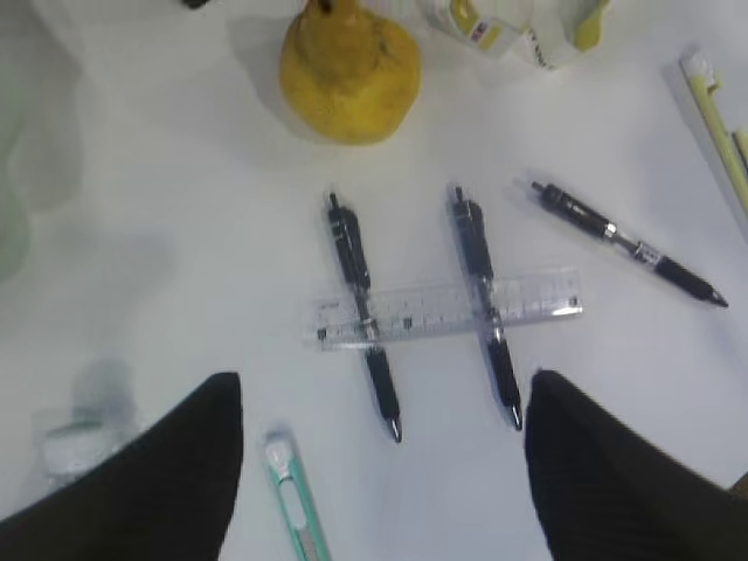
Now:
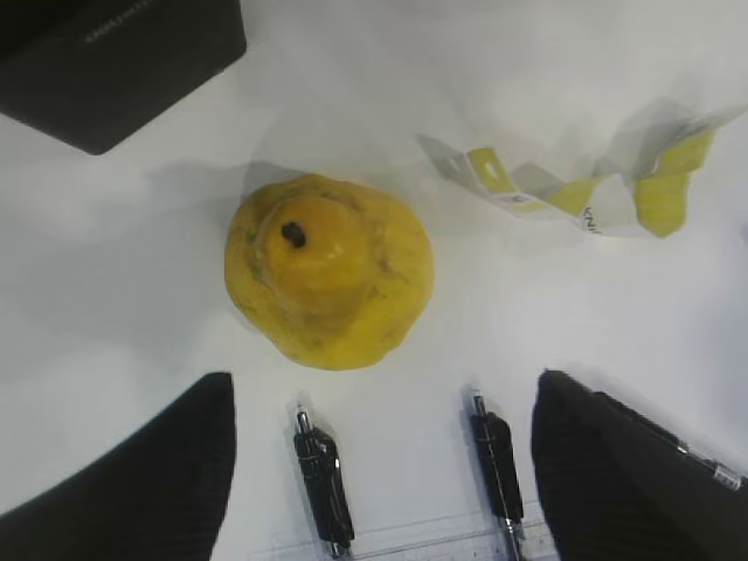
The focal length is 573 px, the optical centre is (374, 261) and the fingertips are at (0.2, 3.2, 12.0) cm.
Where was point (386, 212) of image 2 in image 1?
[385, 22]
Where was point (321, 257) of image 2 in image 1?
[342, 22]
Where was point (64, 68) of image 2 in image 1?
out of view
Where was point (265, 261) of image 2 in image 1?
[307, 25]
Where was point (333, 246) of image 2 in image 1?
[348, 15]
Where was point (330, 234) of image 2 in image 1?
[347, 6]
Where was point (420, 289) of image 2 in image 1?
[409, 72]
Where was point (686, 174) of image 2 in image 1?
[602, 5]
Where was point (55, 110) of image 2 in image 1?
out of view
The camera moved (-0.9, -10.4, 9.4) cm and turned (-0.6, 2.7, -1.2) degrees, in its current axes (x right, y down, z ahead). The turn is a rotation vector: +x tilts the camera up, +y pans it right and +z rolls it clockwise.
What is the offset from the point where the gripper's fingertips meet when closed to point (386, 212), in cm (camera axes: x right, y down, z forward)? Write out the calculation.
Same point in image 1: (385, 22)
Lens distortion: small
With the camera's turn undone = (385, 22) rotated by (0.6, -2.7, 1.2) degrees = (363, 15)
Parallax in y = 15 - 212 = -197 px
Pixels from centre = 15 - 261 = -246 px
Depth = (focal length × move down - pixels from centre × move ahead) / parallax = (573 × (-10.4) - (-246) × 9.4) / (-197) = (-5959.2 - (-2312.4)) / (-197) = -3646.8 / (-197) = 18.5 cm
Right of the camera = (x - centre x) × depth / focal length = (386 - 374) × 18.5 / 573 = 0.4 cm
Down from the camera = (y - centre y) × depth / focal length = (212 - 261) × 18.5 / 573 = -1.6 cm
From the fingertips = (right, down, depth) - fingertips = (0.4, -1.6, 18.5) - (0.2, 3.2, 12.0) = (0.2, -4.8, 6.5) cm
Between the fingers? no
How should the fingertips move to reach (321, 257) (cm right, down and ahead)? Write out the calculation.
Same point in image 1: (342, 22)
Lens distortion: small
With the camera's turn undone = (342, 22) rotated by (0.6, -2.7, 1.2) degrees = (320, 13)
Parallax in y = 13 - 257 = -244 px
Pixels from centre = 13 - 261 = -248 px
Depth = (focal length × move down - pixels from centre × move ahead) / parallax = (573 × (-10.4) - (-248) × 9.4) / (-244) = (-5959.2 - (-2331.2)) / (-244) = -3628 / (-244) = 14.9 cm
Right of the camera = (x - centre x) × depth / focal length = (321 - 374) × 14.9 / 573 = -1.4 cm
Down from the camera = (y - centre y) × depth / focal length = (257 - 261) × 14.9 / 573 = -0.1 cm
From the fingertips = (right, down, depth) - fingertips = (-1.4, -0.1, 14.9) - (0.2, 3.2, 12.0) = (-1.6, -3.3, 2.9) cm
Between the fingers? no
